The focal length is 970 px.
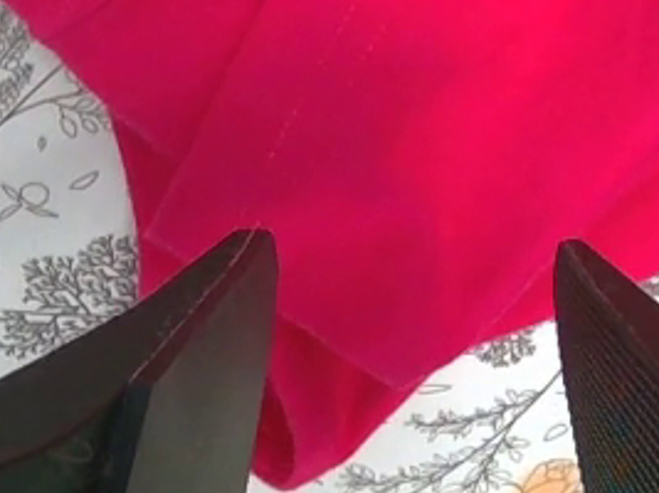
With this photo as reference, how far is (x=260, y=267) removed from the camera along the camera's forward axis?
14.2 centimetres

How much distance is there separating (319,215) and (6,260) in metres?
0.070

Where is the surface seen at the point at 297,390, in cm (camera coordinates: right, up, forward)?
(-0.6, -3.1, 21.7)

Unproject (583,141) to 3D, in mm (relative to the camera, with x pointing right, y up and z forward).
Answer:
(50, 20, 185)

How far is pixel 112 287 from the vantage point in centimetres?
22.3

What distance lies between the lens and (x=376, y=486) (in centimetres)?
26.5

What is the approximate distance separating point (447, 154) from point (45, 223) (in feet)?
0.286

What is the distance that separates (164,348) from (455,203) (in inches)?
4.35

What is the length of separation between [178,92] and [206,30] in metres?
0.013

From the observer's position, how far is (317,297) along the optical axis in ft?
0.685

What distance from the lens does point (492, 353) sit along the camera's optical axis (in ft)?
0.802

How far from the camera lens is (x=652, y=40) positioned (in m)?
0.175

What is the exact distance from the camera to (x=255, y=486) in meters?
0.260

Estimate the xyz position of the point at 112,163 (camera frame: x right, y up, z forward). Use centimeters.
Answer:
(-4.5, 1.8, 20.7)

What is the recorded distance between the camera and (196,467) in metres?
0.104

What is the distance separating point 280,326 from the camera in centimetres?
21.1
